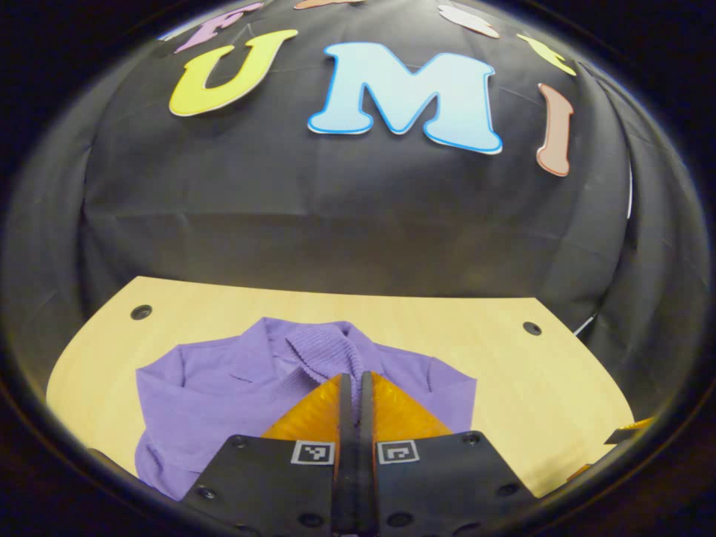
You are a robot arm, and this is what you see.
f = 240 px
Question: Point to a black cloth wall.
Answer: (x=356, y=216)

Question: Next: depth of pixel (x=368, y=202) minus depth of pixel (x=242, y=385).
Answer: In this image, pixel (x=368, y=202) is behind pixel (x=242, y=385) by roughly 18.0 centimeters.

